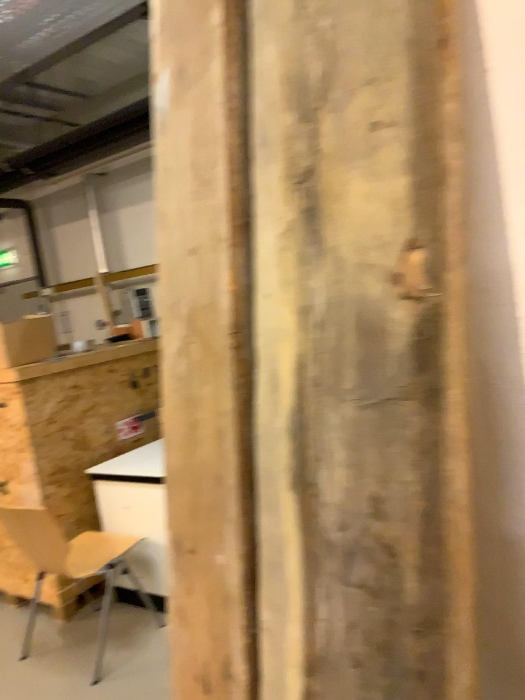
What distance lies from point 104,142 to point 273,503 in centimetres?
381

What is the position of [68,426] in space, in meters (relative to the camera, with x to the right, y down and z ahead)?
(-1.10, 0.48, 3.33)

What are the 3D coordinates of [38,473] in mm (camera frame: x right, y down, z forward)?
(-1200, 703, 3150)

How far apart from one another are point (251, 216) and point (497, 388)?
37cm

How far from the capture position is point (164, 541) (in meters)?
0.99

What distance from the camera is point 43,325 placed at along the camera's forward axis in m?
3.37

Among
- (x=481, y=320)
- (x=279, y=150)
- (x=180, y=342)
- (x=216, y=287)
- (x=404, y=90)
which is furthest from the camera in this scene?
(x=180, y=342)

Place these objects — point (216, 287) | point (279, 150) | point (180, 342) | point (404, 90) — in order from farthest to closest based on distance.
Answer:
point (180, 342)
point (216, 287)
point (279, 150)
point (404, 90)

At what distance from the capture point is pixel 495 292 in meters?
0.61

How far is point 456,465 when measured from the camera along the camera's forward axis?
0.62 meters

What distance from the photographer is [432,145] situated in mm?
654

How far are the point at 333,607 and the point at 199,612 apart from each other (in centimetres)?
32

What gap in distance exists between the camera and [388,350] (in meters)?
0.62

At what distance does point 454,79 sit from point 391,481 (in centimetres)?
49

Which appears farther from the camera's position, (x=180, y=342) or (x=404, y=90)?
(x=180, y=342)

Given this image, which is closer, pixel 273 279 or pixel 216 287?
pixel 273 279

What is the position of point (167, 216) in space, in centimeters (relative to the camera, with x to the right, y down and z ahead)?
(-15, -20, 94)

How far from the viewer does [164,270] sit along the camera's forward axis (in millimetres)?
937

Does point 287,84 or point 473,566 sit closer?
point 287,84

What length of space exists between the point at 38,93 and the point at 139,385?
86.9 inches

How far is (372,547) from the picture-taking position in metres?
0.62

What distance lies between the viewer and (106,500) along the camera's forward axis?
313 cm

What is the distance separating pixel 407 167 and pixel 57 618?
10.3ft
